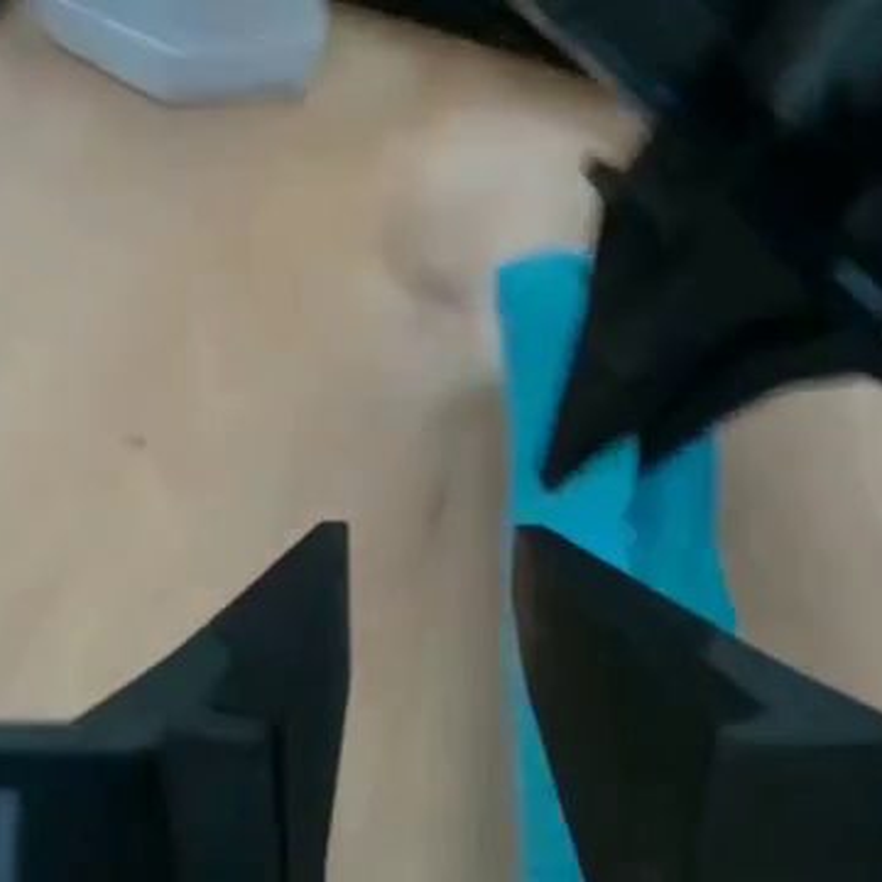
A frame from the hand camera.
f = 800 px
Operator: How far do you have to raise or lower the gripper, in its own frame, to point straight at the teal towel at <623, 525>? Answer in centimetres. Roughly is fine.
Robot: down: 4cm
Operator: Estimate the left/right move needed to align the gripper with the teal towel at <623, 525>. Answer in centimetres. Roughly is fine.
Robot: right: 7cm
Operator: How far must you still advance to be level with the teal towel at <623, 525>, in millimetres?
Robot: 100mm
